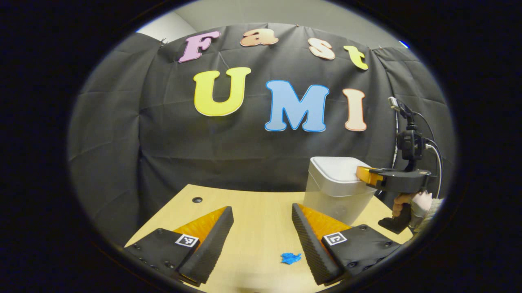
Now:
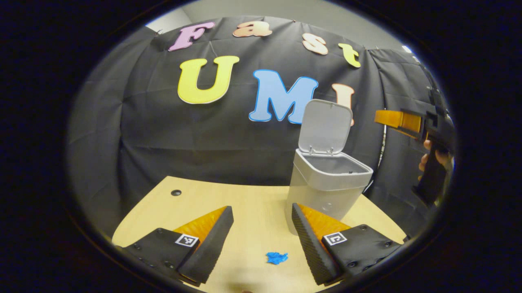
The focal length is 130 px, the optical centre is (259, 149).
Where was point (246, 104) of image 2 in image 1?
[262, 115]
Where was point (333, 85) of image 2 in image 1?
[344, 91]
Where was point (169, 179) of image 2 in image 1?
[190, 187]
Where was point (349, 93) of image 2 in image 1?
[359, 97]
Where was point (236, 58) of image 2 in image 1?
[248, 70]
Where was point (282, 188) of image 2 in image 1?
[298, 194]
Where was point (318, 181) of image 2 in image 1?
[330, 188]
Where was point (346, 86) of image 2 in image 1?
[356, 90]
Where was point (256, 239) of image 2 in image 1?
[273, 242]
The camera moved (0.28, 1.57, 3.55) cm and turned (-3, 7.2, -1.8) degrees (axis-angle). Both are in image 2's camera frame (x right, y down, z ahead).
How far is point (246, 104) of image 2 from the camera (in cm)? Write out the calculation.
Same point in image 1: (262, 115)
Lens distortion: too large to triangulate
Depth ≈ 65.5 cm
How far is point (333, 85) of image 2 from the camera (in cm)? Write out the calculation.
Same point in image 1: (344, 91)
Lens distortion: too large to triangulate
Depth ≈ 65.1 cm
